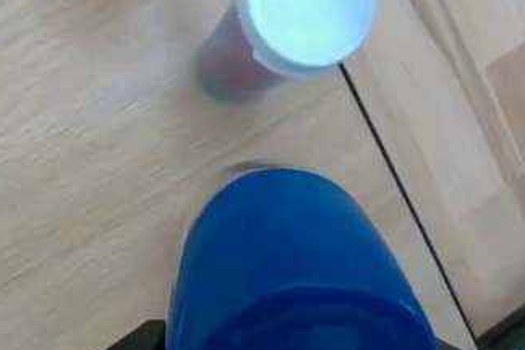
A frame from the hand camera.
Would the fingertips undershoot the white-capped reddish bottle @ column 294, row 15 if the gripper advanced 2.3cm?
no
Using the blue medicine bottle @ column 298, row 339 as the anchor, which vertical direction in the image is the white-capped reddish bottle @ column 294, row 15? Answer up or down.
up
